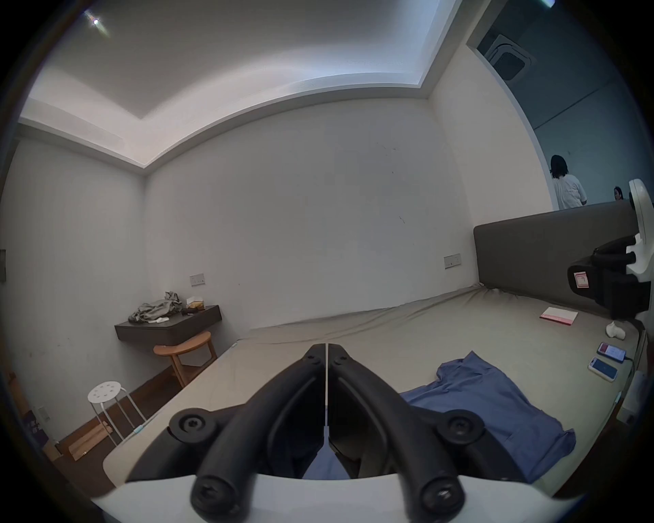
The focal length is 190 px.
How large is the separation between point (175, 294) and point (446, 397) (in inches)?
79.05

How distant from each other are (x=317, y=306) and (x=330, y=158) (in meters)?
1.173

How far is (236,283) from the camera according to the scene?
1.475 m

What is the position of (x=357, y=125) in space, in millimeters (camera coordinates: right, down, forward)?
(254, -1179, 1385)

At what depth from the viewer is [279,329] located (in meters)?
1.386

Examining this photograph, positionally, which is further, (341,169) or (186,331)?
(341,169)

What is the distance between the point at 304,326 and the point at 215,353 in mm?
717

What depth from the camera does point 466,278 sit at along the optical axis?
1.390 metres

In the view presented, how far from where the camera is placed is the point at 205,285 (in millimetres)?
1493

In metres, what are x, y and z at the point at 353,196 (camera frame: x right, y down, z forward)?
(0.193, -0.495, 1.407)

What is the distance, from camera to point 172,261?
149.9cm

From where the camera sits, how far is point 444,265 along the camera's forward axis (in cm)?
139.6

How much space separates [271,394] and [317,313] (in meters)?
1.433

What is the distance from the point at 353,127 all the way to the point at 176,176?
1802 mm

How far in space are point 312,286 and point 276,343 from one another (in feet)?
1.647

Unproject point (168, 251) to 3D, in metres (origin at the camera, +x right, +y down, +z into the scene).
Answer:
(-1.575, -0.111, 1.498)

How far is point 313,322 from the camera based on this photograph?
140.2 centimetres

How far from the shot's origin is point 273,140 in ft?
4.643

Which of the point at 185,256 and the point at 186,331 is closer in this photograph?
the point at 186,331

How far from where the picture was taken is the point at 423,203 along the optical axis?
1.386 meters
